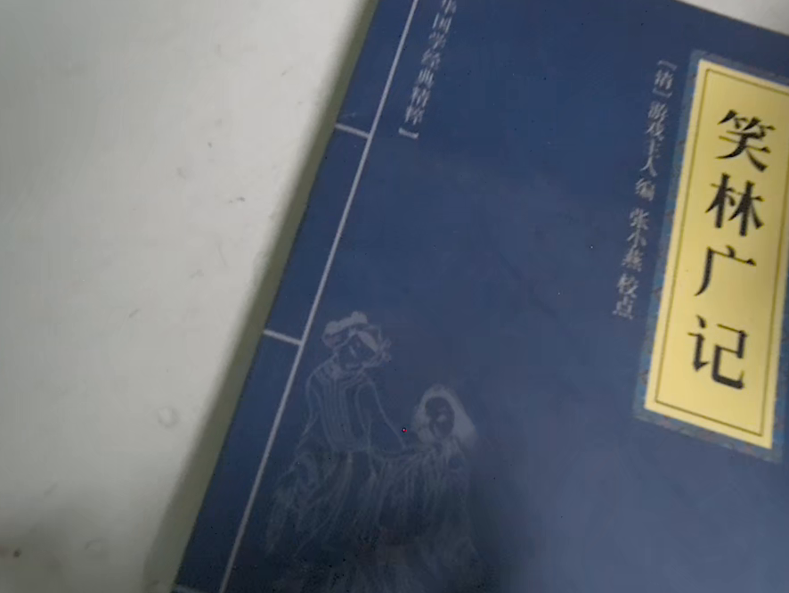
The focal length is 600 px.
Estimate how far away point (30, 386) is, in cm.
12.7
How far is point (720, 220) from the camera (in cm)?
15.0
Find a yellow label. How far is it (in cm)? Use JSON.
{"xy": [713, 377], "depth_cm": 13.9}
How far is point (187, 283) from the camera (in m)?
0.137
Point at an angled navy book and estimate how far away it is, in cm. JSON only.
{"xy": [524, 444], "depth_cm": 13.0}
